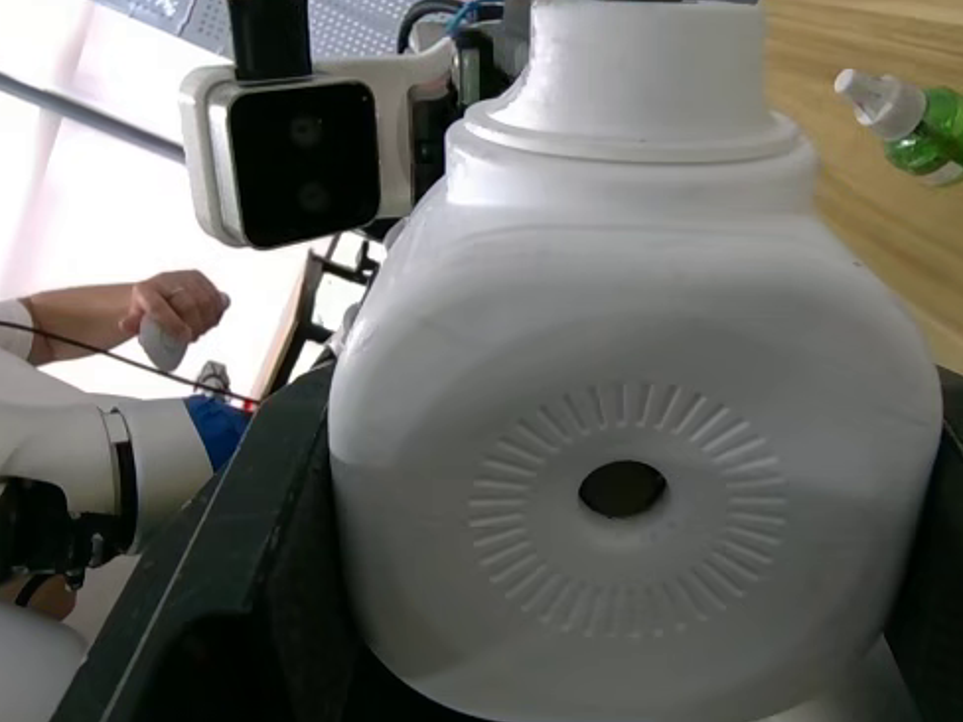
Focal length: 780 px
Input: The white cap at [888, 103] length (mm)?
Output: Around 46 mm, longest side.
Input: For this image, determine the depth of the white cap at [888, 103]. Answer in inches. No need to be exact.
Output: Somewhere near 15 in.
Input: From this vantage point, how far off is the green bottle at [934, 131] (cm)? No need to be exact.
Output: Close to 39 cm.
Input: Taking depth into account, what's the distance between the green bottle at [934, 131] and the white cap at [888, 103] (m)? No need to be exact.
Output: About 0.03 m apart.
